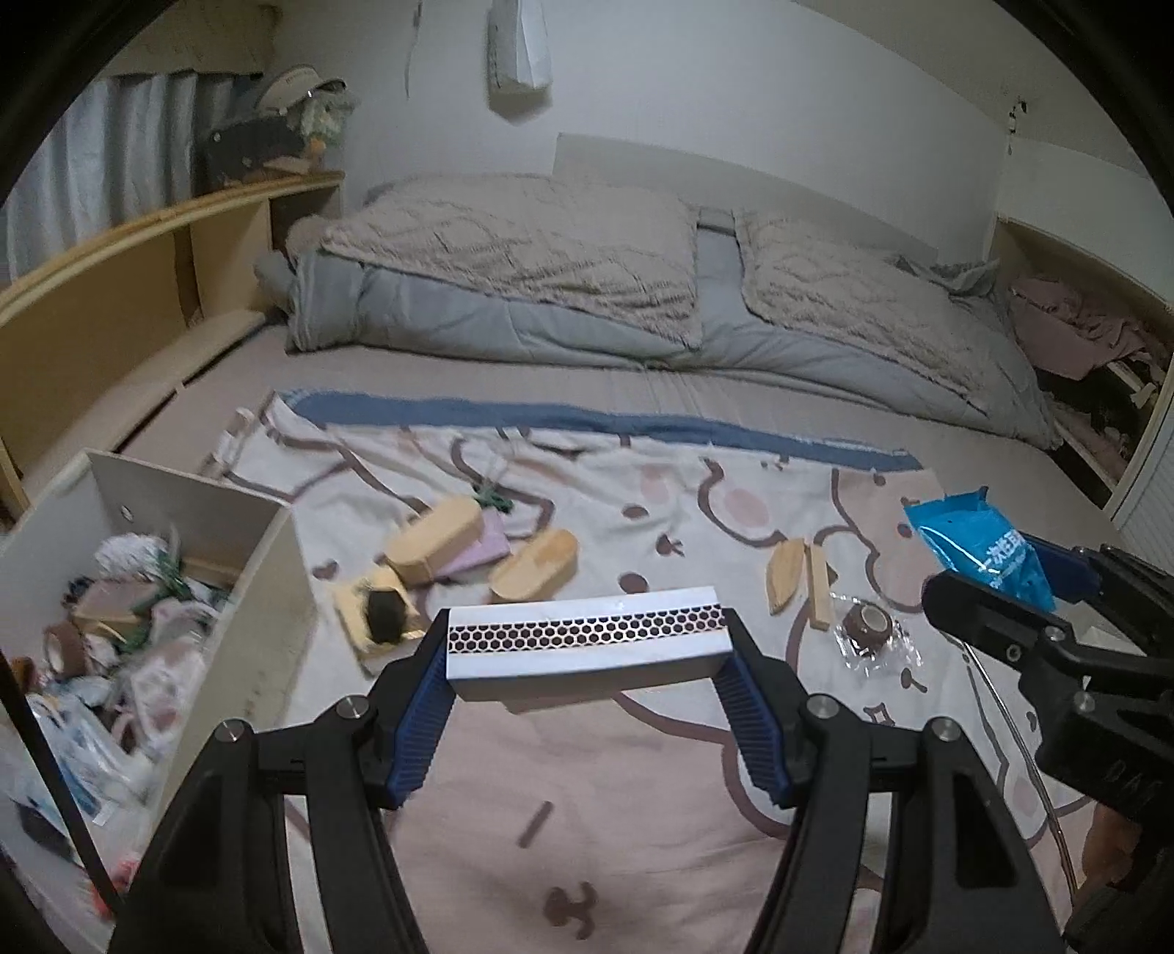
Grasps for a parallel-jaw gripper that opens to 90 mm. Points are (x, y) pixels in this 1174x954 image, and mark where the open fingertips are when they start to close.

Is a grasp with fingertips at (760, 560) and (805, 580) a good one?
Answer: Yes

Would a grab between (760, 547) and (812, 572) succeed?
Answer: Yes

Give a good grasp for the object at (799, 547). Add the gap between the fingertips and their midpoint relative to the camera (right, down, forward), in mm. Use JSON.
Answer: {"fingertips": [[756, 549], [809, 602]], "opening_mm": 76, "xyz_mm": [185, 66, 388]}

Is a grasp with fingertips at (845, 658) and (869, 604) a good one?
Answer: Yes

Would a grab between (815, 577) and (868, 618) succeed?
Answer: No

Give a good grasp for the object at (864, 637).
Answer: [[837, 609], [889, 655]]

